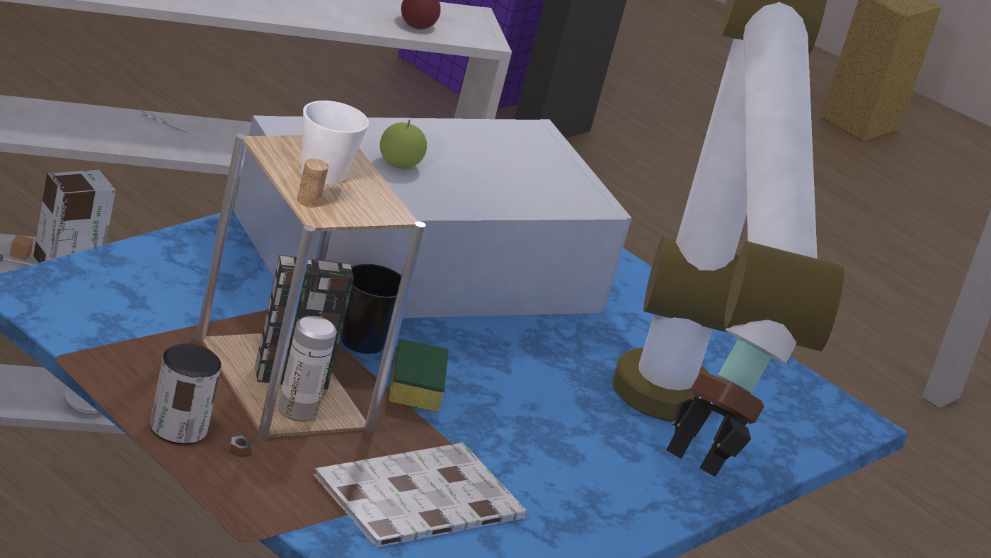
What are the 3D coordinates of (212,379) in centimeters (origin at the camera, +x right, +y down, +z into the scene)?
(-35.5, 12.6, 326.3)

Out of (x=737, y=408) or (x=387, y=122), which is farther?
(x=387, y=122)

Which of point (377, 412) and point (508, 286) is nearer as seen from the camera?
point (377, 412)

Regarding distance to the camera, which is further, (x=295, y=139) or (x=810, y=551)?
(x=810, y=551)

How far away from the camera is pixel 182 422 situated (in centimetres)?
327.7

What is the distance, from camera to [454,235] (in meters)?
3.654

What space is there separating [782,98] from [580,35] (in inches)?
103.55

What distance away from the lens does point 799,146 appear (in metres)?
3.253

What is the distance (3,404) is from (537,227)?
1310 mm

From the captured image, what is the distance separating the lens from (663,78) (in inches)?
256.05

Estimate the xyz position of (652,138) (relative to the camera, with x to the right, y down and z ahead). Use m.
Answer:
(0.373, -0.334, 6.185)

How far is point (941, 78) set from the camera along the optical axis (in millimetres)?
6748

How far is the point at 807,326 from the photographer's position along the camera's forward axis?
3.098 metres

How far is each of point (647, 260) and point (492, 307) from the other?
1.924 m

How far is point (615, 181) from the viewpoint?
5.941 m

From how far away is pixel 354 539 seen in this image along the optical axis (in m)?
3.209

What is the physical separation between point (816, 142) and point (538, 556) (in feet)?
10.728
